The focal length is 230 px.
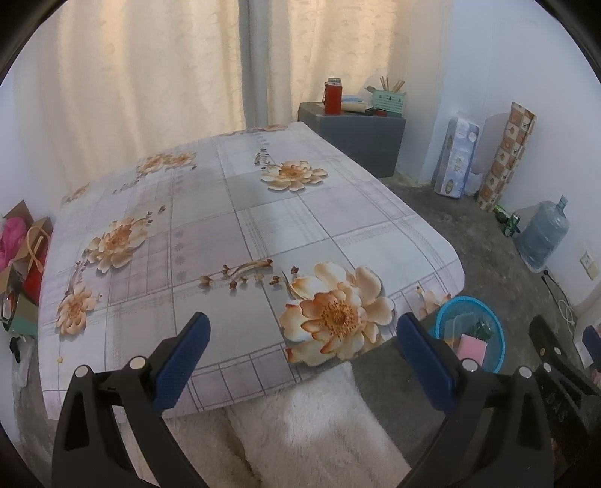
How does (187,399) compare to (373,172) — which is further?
(373,172)

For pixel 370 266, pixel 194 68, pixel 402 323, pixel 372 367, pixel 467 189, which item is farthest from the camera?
pixel 467 189

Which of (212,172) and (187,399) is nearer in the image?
(187,399)

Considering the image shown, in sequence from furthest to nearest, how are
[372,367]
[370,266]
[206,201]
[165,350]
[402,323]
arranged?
[372,367]
[206,201]
[370,266]
[402,323]
[165,350]

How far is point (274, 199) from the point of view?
1.082ft

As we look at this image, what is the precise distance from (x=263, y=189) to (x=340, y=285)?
0.670 feet

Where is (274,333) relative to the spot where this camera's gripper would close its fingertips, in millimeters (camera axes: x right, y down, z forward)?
(-23, 37, 65)

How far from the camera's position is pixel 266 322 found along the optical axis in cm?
20.2

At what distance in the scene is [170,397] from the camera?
6.1cm

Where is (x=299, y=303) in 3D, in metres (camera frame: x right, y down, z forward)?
(-0.002, 0.048, 0.215)

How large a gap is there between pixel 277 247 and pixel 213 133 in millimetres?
956

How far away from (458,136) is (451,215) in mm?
474

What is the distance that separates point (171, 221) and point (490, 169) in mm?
1705

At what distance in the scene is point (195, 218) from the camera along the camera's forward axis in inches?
11.85

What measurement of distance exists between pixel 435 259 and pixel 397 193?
1078 mm

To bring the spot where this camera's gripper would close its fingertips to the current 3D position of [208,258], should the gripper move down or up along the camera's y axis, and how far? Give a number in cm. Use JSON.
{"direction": "up", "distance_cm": 2.8}

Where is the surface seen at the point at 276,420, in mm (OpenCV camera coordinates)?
(-20, 138, 151)

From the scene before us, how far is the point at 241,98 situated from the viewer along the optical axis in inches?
34.54

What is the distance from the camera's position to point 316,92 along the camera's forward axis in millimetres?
1069

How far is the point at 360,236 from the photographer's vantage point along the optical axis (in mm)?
280

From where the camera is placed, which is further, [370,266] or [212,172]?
[212,172]

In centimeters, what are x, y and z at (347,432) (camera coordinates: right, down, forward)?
(3.9, 15.2, 14.8)

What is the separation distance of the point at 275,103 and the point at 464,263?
1.162 m

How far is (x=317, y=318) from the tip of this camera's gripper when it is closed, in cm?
8.1

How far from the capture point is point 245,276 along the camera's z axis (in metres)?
0.236

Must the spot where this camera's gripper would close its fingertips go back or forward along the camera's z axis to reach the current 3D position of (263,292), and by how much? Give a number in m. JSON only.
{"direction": "forward", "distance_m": 0.093}

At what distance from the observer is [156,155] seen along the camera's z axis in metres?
0.466
